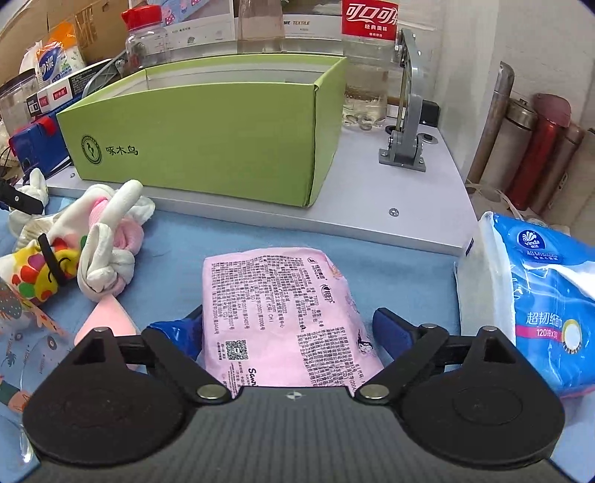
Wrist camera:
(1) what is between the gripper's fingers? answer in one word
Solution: packet
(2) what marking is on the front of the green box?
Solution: a dark round logo beside chinese characters
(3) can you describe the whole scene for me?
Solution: a black gripper with blue fingertips reaches over a cluttered table covered in light blue cloth, with a pink printed packet between its fingers. a green open box sits on a white board behind it, with knotted fabric on the left and a blue and white package on the right. bottles, flasks and other odds and ends fill the background.
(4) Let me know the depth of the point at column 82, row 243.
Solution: 15.9 cm
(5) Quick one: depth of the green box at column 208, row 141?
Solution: 17.8 cm
